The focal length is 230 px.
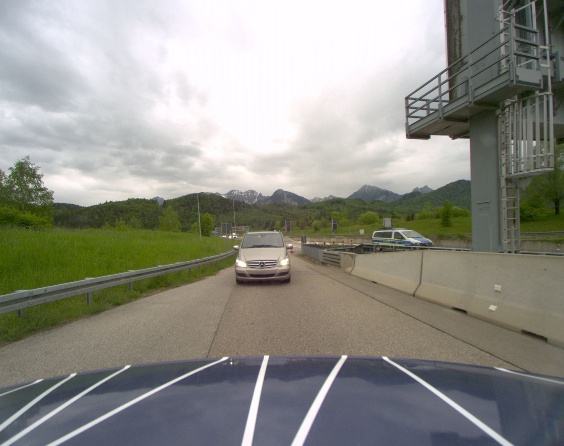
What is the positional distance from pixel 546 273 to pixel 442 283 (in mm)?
1783

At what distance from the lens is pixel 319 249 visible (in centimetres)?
1556

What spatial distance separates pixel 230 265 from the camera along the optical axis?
1428cm

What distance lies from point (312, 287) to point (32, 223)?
2227 centimetres

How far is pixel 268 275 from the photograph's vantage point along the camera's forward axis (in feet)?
23.3

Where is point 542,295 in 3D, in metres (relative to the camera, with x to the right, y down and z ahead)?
(3.66, 1.04, 3.45)

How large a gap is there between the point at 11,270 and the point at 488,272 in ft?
37.6

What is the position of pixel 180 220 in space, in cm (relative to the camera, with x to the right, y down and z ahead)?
(-2717, -68, 5989)

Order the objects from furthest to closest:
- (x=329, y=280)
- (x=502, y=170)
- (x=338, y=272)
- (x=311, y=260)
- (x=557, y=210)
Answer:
(x=557, y=210) → (x=311, y=260) → (x=338, y=272) → (x=329, y=280) → (x=502, y=170)

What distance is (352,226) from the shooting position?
8060 cm

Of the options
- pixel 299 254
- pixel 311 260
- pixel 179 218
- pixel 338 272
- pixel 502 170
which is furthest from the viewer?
pixel 179 218

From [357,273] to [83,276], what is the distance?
942cm

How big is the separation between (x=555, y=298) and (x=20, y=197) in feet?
148

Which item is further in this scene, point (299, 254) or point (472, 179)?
point (299, 254)

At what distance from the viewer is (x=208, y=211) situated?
54.7 meters

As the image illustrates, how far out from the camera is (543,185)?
40852 millimetres

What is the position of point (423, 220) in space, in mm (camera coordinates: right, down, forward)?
(34861, -307, 60471)

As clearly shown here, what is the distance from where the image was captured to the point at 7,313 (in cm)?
340

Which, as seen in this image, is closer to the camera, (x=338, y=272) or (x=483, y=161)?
(x=483, y=161)

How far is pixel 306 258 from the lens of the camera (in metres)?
18.0

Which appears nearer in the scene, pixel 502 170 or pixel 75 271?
pixel 502 170

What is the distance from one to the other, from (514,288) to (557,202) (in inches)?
2084

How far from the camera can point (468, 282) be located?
4565 mm
